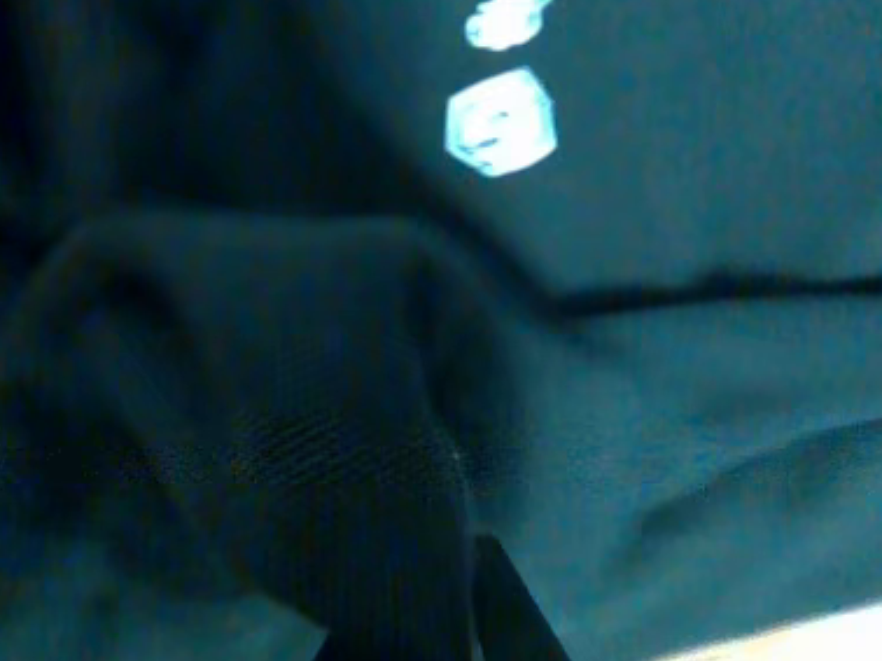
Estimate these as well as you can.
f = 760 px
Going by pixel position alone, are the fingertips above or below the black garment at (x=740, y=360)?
below

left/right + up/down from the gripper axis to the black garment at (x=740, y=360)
0.086 metres right, 0.031 metres down

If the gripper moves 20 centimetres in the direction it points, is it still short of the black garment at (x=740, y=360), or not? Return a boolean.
false

